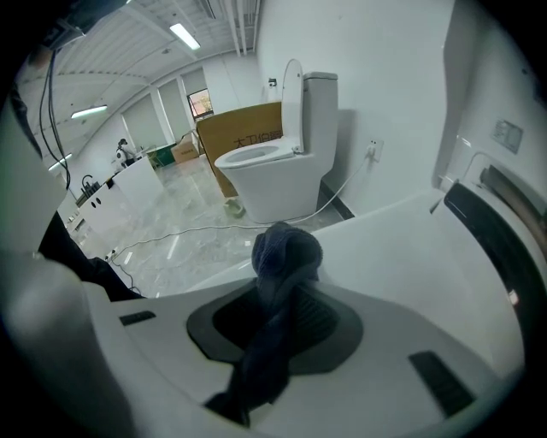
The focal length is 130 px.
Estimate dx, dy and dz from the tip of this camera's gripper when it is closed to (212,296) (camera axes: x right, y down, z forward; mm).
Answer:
(-34, -2, -38)

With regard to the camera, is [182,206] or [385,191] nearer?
[385,191]

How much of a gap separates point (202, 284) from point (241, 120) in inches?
36.16

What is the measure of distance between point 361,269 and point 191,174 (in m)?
2.271

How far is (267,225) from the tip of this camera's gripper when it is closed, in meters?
0.670

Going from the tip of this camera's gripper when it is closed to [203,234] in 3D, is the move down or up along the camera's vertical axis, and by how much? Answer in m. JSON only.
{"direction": "down", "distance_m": 0.075}

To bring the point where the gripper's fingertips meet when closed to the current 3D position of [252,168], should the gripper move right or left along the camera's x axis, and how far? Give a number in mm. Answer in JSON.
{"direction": "left", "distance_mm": 98}

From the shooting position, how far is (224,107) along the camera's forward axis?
2.713 m

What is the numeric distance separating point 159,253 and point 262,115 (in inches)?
45.86

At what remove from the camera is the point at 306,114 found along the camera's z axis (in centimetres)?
41.5

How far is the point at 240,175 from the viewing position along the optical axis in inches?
21.59

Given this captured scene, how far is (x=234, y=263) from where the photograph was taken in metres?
0.608

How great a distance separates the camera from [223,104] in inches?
104.95

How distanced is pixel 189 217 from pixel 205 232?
0.295 meters

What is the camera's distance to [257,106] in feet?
2.183

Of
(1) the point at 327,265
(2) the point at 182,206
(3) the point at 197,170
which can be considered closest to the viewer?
(1) the point at 327,265

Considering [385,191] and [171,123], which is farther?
[171,123]

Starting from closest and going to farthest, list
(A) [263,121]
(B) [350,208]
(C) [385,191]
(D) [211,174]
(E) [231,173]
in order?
1. (C) [385,191]
2. (E) [231,173]
3. (B) [350,208]
4. (A) [263,121]
5. (D) [211,174]

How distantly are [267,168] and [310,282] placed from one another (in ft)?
1.673

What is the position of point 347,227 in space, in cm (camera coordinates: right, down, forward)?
(8.0, 1.3, 13.5)

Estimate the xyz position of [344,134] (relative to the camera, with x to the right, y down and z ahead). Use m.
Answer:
(0.331, -0.395, 0.527)

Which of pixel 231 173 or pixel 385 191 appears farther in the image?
pixel 231 173

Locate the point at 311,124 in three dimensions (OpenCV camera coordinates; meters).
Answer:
(0.134, -0.358, 0.436)

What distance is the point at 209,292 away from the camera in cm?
7.3

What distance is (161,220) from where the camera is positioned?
96.1 centimetres

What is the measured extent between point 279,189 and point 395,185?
483 mm

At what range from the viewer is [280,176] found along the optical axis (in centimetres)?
56.9
